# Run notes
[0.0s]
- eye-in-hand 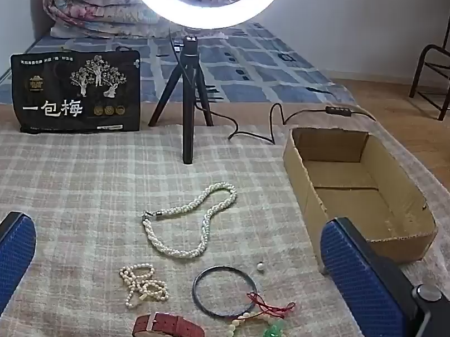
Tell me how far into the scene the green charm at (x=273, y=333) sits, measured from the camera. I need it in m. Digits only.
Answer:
0.288
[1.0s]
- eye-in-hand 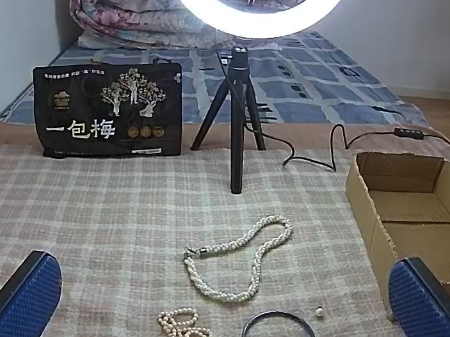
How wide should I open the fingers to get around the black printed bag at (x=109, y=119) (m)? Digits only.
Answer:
0.146
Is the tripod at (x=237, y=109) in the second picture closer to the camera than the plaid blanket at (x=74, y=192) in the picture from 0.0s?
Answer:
nope
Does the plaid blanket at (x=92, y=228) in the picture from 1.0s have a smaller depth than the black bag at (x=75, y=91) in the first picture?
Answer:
yep
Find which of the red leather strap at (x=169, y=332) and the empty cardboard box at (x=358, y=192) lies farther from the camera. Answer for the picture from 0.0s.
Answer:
empty cardboard box
